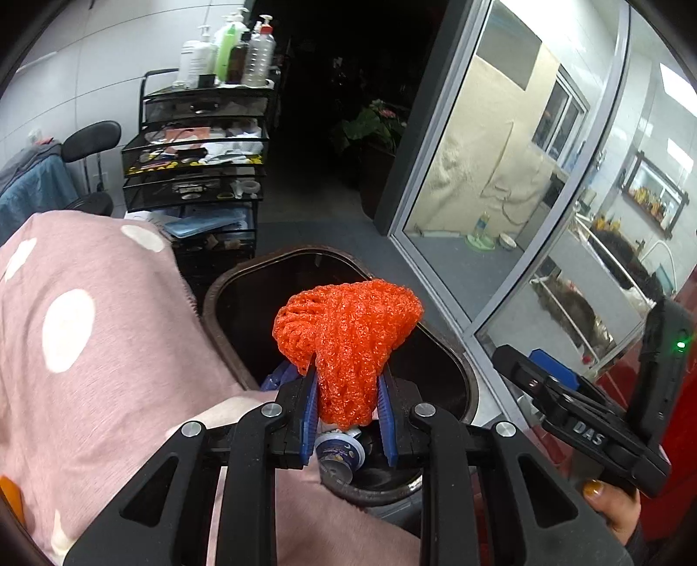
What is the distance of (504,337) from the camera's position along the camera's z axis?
1.05m

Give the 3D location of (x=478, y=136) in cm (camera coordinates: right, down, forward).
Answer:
(77.7, -93.6, 128.2)

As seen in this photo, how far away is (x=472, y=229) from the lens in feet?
6.24

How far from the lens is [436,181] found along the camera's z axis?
1440mm

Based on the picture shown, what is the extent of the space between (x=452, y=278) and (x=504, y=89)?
124.9 centimetres

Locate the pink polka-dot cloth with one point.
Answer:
(100, 348)

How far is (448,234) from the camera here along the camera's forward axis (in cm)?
184.3

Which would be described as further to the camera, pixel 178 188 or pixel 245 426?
pixel 178 188

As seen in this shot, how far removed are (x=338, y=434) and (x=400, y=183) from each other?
1.40 metres

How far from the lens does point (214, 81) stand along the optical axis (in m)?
0.44

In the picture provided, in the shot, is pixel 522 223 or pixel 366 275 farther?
pixel 522 223

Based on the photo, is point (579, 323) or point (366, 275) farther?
point (579, 323)

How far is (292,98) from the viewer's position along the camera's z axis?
278.4 centimetres

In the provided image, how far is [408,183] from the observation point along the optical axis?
1405 millimetres

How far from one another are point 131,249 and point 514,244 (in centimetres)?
253.8

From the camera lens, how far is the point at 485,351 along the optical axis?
1.08m

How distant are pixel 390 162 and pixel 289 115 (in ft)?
7.24

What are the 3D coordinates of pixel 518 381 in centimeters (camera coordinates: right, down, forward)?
(10.3, 5.5, 13.4)
